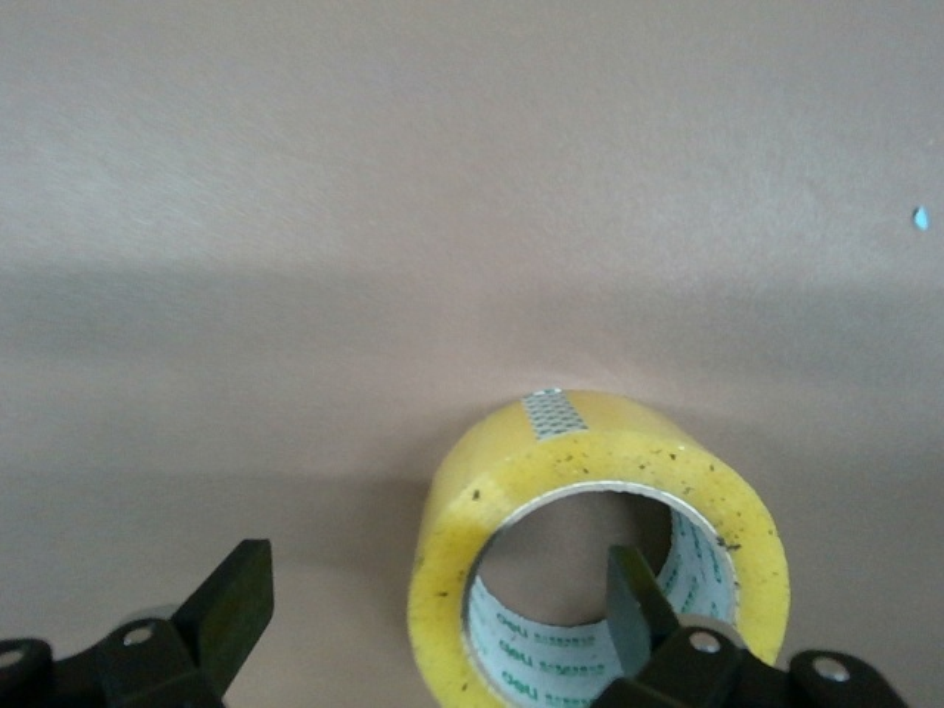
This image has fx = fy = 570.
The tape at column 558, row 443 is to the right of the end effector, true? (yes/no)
Yes
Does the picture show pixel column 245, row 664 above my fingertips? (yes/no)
No
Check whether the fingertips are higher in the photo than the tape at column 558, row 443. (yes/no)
No
